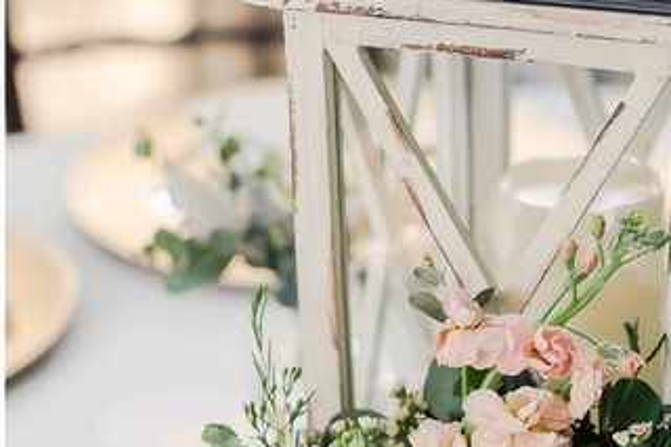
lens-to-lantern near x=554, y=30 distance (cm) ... 113.1
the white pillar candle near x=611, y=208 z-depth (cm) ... 124.5
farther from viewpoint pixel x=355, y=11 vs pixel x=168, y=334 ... pixel x=168, y=334
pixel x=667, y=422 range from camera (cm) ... 114.6
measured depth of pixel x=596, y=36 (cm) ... 112.5
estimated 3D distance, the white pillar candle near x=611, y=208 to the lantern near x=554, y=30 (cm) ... 13.4
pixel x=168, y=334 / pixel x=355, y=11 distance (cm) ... 42.7
